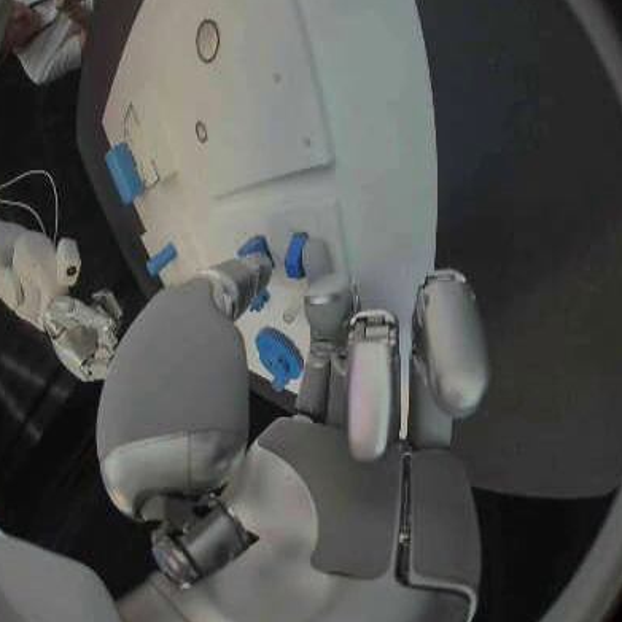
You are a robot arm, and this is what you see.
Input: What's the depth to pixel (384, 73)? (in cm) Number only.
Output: 7
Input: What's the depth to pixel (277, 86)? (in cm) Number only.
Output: 8
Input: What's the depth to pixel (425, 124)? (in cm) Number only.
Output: 7
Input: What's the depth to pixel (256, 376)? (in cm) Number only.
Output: 37
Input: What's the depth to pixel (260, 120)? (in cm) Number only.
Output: 10
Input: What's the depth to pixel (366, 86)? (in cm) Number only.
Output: 8
